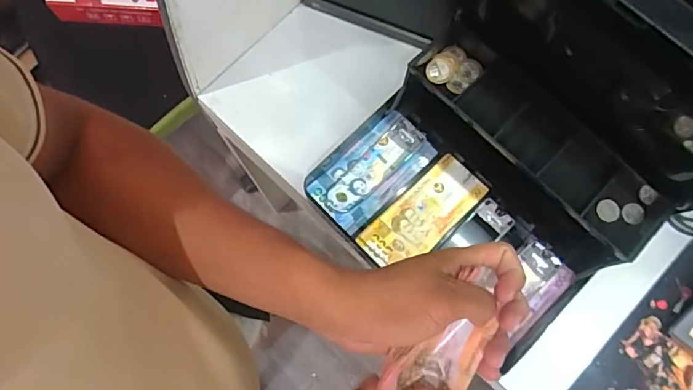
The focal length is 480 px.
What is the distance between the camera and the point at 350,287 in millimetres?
322

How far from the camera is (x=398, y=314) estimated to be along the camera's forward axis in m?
0.31

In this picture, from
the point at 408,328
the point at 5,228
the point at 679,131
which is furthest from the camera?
the point at 679,131

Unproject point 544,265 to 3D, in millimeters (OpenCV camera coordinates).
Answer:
(227, 81, 551)

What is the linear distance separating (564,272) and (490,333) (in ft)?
0.79

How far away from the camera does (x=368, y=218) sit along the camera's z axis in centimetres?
58.3

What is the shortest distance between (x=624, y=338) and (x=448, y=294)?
36.1cm

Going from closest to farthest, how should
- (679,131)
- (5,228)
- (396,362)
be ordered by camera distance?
(5,228)
(396,362)
(679,131)

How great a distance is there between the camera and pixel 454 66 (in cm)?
53.1

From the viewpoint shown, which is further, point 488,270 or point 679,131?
point 679,131

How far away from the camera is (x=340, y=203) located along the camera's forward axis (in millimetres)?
584

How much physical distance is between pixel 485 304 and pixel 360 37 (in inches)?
17.33

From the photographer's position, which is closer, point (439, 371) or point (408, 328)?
point (408, 328)

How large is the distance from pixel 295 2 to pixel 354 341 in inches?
18.91

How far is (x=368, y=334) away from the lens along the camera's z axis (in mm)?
321

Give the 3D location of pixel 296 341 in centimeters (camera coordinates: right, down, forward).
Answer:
(-13.7, 39.9, 131.3)

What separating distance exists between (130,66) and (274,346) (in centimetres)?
82.0

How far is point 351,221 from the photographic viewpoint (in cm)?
57.9

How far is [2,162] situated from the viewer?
19.0 cm

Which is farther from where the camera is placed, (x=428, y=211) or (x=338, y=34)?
(x=338, y=34)

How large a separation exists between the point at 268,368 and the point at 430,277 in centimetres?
110.4

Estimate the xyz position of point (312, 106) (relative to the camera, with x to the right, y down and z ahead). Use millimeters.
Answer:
(-45, -117, 638)

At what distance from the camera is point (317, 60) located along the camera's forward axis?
0.65 metres
